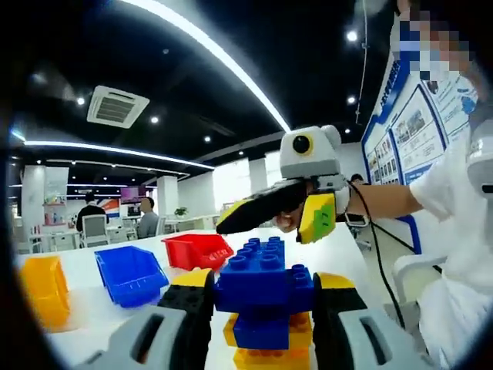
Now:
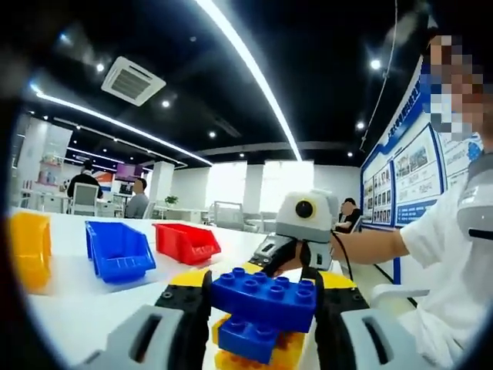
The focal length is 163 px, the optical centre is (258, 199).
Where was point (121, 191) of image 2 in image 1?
[129, 214]
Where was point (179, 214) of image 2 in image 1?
[191, 224]
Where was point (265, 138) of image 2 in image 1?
[260, 131]
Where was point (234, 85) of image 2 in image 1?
[218, 87]
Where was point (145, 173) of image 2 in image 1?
[150, 190]
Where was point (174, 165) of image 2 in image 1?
[176, 177]
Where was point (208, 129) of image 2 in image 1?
[202, 135]
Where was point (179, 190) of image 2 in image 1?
[186, 200]
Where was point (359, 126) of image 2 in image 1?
[350, 100]
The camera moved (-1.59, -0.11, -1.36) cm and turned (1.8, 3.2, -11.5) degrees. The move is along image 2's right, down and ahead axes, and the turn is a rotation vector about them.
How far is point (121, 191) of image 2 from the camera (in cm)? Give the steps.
In image 1: (129, 214)
Lens distortion: too large to triangulate
Depth ~ 243.2 cm
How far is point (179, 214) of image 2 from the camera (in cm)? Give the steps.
In image 1: (191, 224)
Lens distortion: too large to triangulate
Depth ~ 409.6 cm
